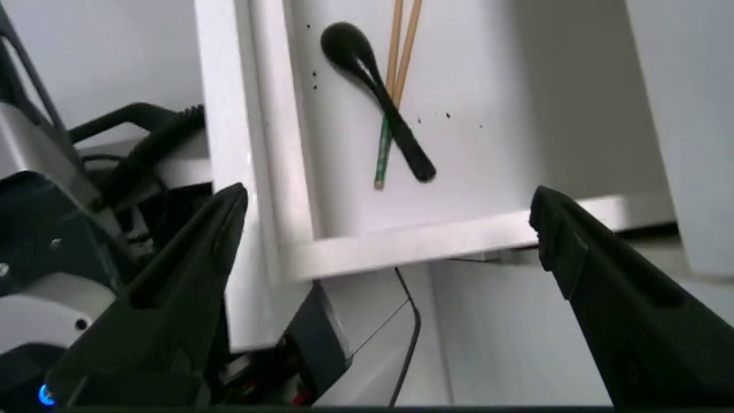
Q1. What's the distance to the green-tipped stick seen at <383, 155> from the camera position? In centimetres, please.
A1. About 33.2 centimetres from the camera.

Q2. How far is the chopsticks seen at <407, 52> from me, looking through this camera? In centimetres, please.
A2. About 34.1 centimetres.

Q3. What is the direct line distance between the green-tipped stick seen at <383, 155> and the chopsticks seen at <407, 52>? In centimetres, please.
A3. roughly 9.9 centimetres

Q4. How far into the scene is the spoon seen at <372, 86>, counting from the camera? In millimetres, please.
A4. It's 327 millimetres away.

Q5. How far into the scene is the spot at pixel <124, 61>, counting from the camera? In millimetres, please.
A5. 724 millimetres, roughly.

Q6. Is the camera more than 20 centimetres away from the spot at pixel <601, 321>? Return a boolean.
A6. false

